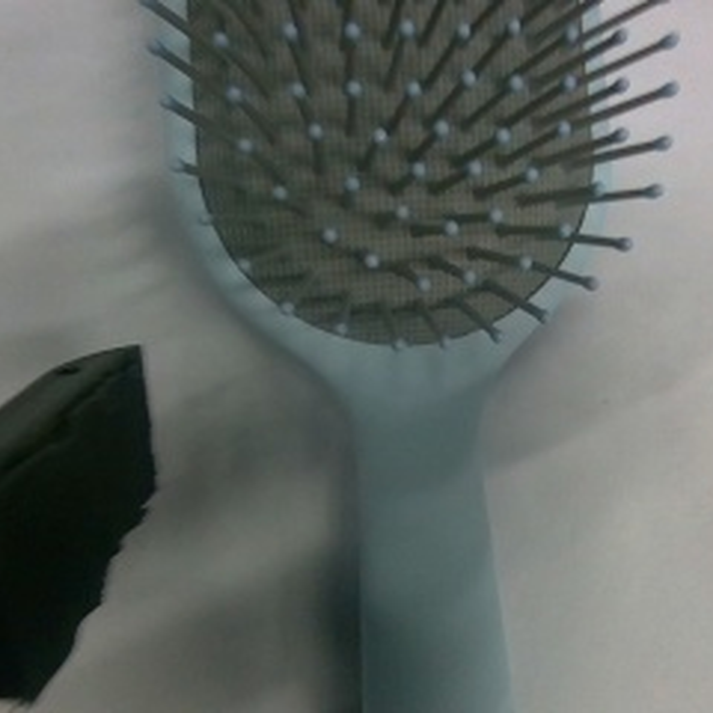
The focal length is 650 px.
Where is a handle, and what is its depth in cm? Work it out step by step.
Pixel: (435, 646)
Opposite edges: (361, 553), (492, 549)
Size in pixels = sqrt((492 - 361)^2 + (553 - 549)^2) = 131 px
Physical size: about 2.2 cm
Depth = focal length * physical size / size in pixels = 650 * 2.2 / 131 = 10.9 cm
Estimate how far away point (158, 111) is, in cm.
11.3
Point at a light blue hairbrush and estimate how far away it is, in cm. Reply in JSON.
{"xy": [396, 144], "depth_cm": 8.9}
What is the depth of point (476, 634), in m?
0.104
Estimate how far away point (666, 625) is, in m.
0.128
